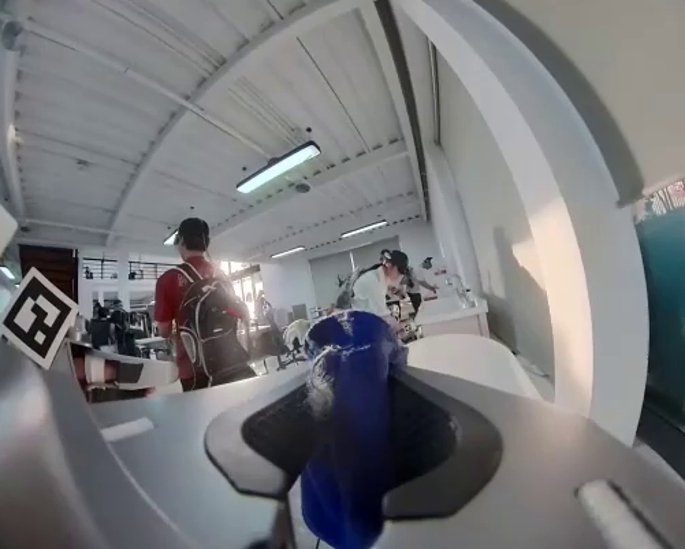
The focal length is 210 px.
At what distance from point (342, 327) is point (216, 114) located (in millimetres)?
2654

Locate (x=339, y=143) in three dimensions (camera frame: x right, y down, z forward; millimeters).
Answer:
(-60, -1829, 2592)

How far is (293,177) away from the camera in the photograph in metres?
3.19

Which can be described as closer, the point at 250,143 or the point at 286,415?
the point at 286,415

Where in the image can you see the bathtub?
(468, 359)

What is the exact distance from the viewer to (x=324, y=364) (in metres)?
0.09

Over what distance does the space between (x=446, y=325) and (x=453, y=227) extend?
1.26 metres

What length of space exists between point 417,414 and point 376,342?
3.5 cm

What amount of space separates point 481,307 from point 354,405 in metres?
1.55

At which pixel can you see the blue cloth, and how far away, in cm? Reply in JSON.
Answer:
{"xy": [346, 425], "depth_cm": 7.2}

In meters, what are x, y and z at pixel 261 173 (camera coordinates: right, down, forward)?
(-1.074, -1.315, 2.476)

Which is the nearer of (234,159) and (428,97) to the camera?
(428,97)

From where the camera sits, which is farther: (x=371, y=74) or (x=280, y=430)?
(x=371, y=74)

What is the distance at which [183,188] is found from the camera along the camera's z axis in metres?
2.65

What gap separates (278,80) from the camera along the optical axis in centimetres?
148.6

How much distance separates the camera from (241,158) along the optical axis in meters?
2.44

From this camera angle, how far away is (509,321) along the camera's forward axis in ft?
4.08

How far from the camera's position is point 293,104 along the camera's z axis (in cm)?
182.7

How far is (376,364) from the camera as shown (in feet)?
0.28
